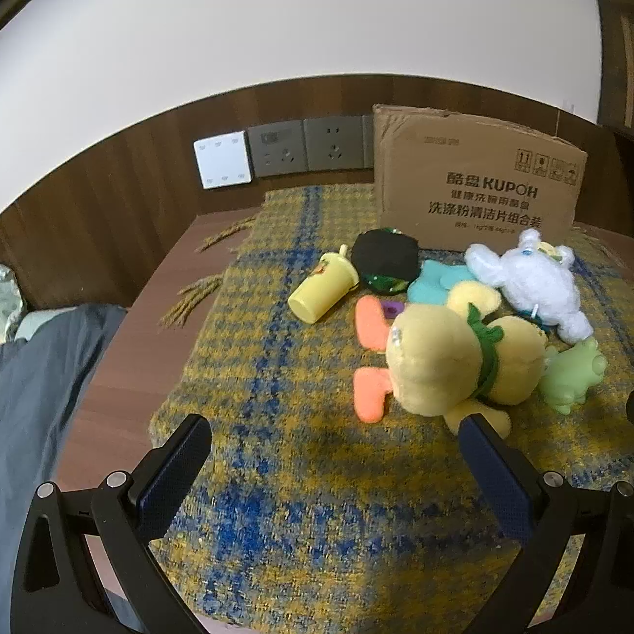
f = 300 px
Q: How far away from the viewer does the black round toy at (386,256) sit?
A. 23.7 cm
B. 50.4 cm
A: A
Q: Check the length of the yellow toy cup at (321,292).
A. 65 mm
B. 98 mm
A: A
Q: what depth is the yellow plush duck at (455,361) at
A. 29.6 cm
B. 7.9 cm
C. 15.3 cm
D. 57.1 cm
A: C
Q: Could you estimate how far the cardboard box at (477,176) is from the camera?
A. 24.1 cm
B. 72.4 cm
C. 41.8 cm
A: A
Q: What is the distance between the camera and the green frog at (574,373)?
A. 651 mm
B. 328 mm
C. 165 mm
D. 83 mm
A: C
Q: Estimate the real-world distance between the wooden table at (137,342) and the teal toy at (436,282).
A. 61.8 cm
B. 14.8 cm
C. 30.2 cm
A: C
